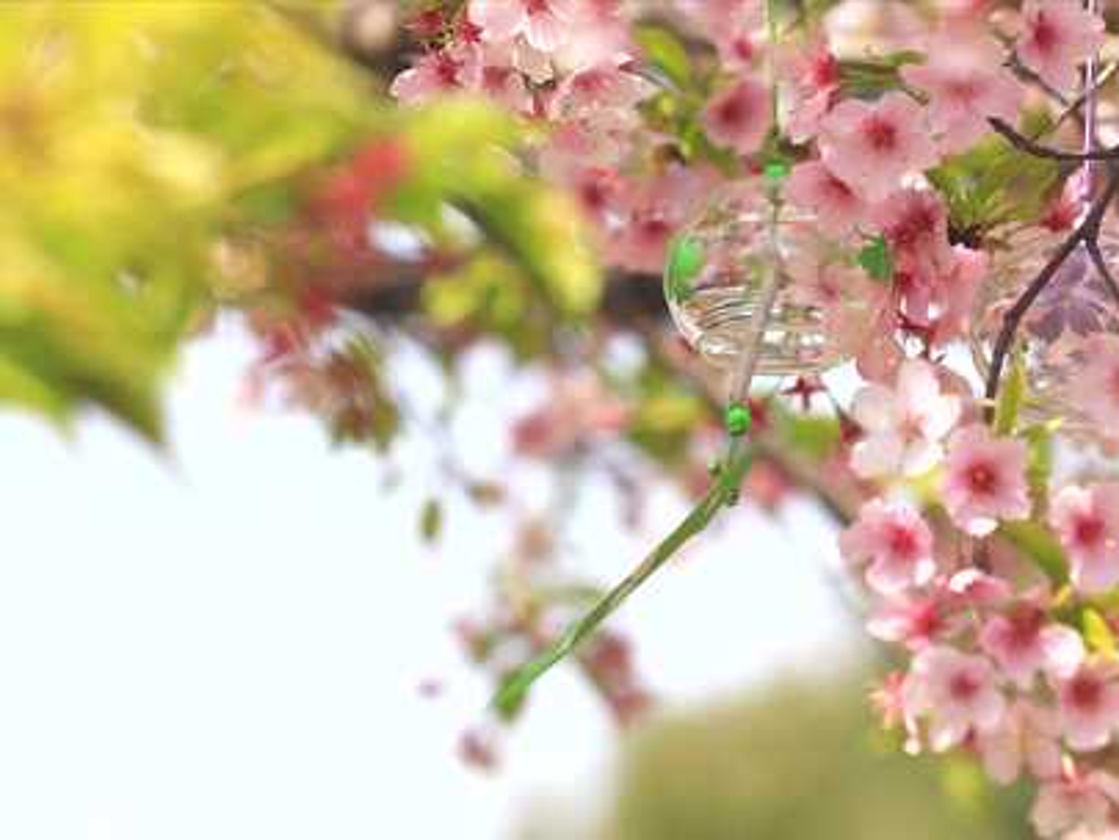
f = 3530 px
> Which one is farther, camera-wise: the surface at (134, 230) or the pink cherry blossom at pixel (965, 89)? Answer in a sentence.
When the surface at (134, 230) and the pink cherry blossom at pixel (965, 89) are compared by camera distance, the farther is the pink cherry blossom at pixel (965, 89).
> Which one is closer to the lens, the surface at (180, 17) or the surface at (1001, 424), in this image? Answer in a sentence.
In the comparison between the surface at (180, 17) and the surface at (1001, 424), the closer to the camera is the surface at (180, 17).
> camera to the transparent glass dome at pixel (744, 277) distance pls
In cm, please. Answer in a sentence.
From the viewpoint of this photo, the transparent glass dome at pixel (744, 277) is 108.2 cm away.
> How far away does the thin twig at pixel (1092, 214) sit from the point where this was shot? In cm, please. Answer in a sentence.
The thin twig at pixel (1092, 214) sits 109.6 cm from the camera.
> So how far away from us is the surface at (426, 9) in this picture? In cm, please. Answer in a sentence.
Relative to the camera, the surface at (426, 9) sits at a depth of 112.7 cm.
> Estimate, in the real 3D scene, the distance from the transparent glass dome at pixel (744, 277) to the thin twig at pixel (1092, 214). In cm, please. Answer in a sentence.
The Euclidean distance from the transparent glass dome at pixel (744, 277) to the thin twig at pixel (1092, 214) measures 11.1 cm.
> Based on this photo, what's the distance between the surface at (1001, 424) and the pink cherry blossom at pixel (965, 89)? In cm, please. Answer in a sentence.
From the surface at (1001, 424) to the pink cherry blossom at pixel (965, 89) it is 10.3 cm.
